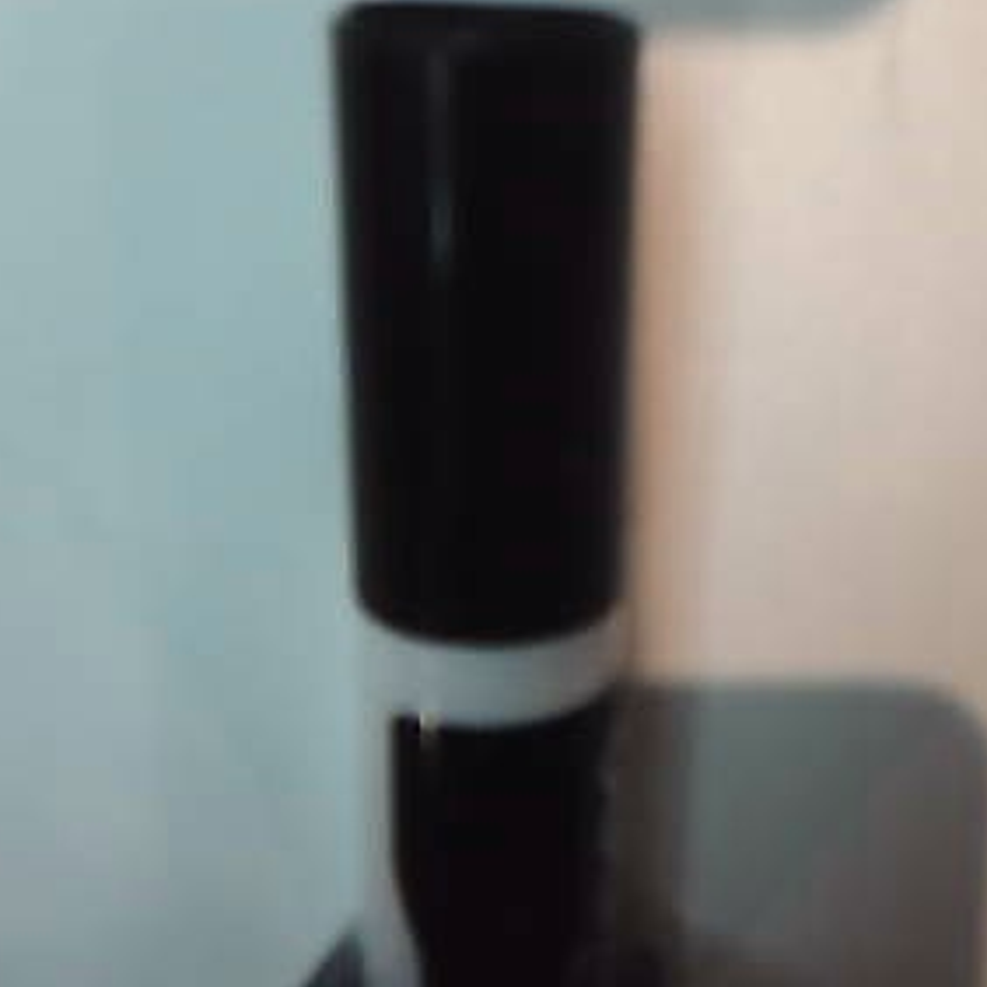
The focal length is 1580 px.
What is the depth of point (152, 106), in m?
0.087
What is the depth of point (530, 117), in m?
0.072
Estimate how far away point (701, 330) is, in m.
0.091
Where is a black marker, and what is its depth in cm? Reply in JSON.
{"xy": [481, 113], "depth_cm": 7.2}
